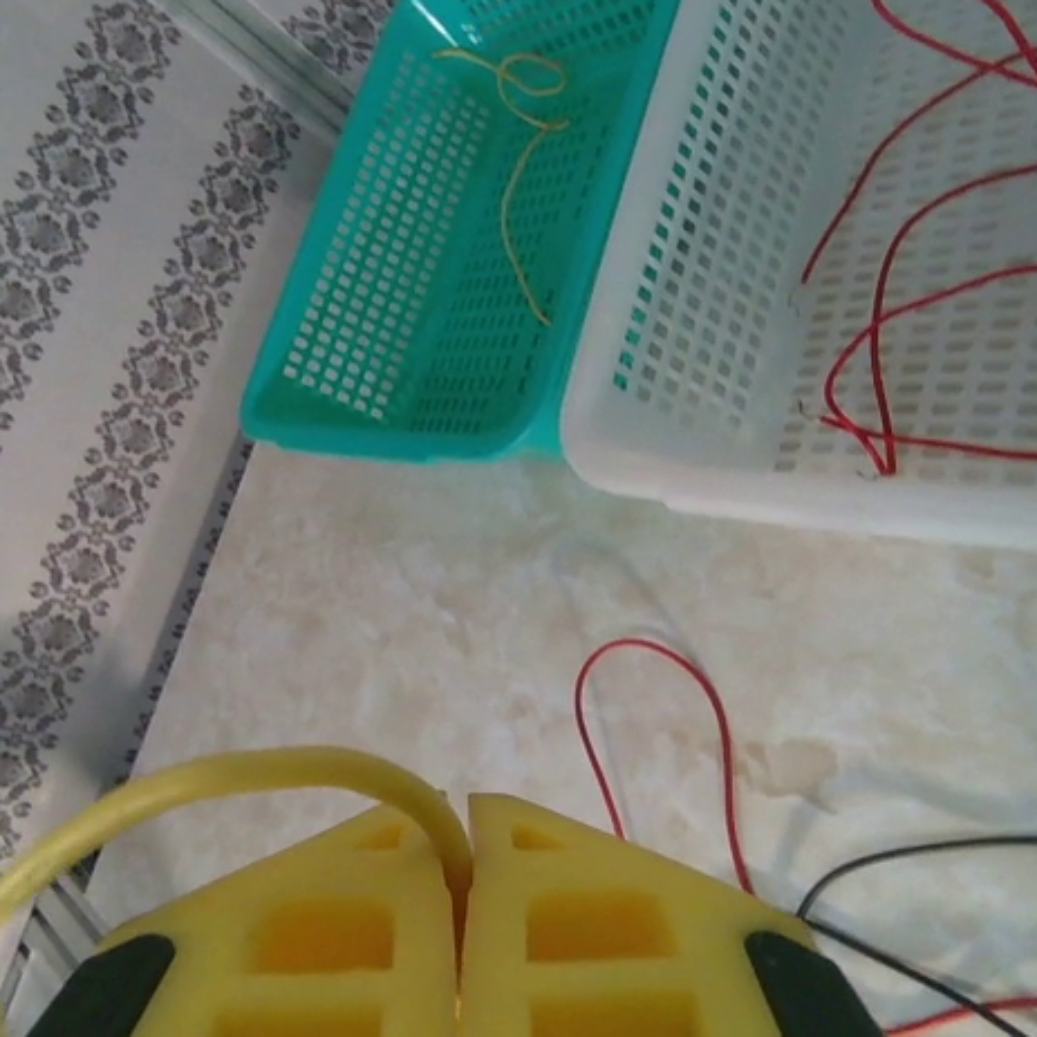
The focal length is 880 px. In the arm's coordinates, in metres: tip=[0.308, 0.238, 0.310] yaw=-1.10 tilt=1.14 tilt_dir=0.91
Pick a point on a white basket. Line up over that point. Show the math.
White basket: at (704, 359)
Spot straight below the gripper: (450, 841)
Gap right in the image ~ -0.060 m (as if seen from straight overhead; perspective puts the point's pixel right of the landing spot)
Gap up in the image ~ 0.244 m
Image right, in the arm's axes = (cos(yaw), sin(yaw)) = (cos(-1.10), sin(-1.10)) = (0.454, -0.891)
Image up, in the arm's axes = (-sin(yaw), cos(yaw)) = (0.891, 0.454)
Move = gap right * image right + gap up * image up = -0.060 * (0.454, -0.891) + 0.244 * (0.891, 0.454) = (0.190, 0.164) m
Goal = tip + move = (0.308, 0.238) + (0.190, 0.164) = (0.498, 0.402) m
Length of the move = sqrt(0.190**2 + 0.164**2) = 0.251 m
Lined up already (within 0.02 m)? 0.251 >= 0.02, so no
